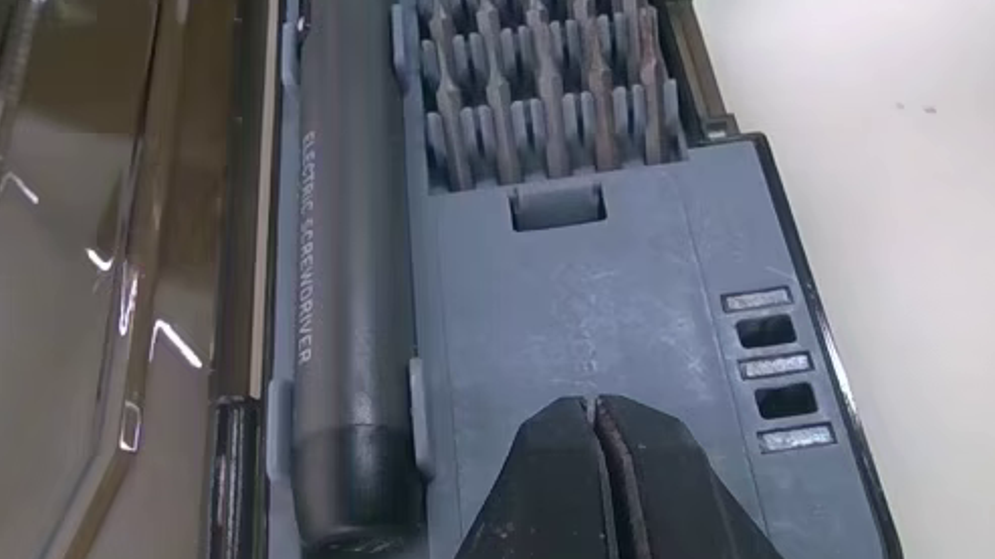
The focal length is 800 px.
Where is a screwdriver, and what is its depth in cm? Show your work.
Location: (340, 281)
Endpoints: (302, 213), (406, 210)
Span in pixels = sqrt((406 - 302)^2 + (213 - 210)^2) = 104 px
Physical span ≈ 1.5 cm
Depth = focal length * physical span / span in pixels = 800 * 1.5 / 104 = 11.5 cm
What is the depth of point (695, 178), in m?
0.12
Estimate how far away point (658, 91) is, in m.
0.13
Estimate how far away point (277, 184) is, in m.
0.13
